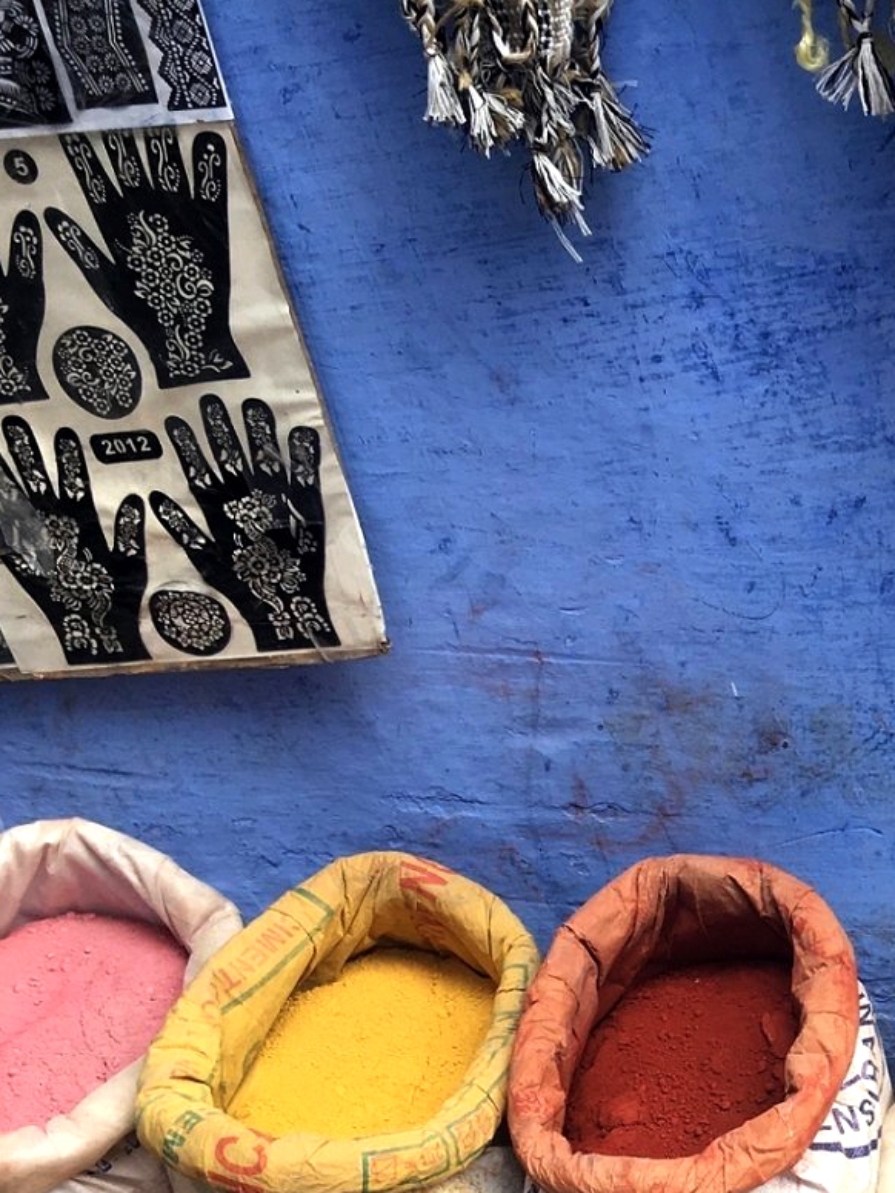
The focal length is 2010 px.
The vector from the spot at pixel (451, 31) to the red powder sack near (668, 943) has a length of 0.8 m.
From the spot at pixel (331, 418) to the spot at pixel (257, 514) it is 0.1 m.
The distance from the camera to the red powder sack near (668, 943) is 1.7 m.
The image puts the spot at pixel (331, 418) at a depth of 1.6 m.
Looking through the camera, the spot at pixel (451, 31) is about 1.4 m away.
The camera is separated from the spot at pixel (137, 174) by 1.5 m.
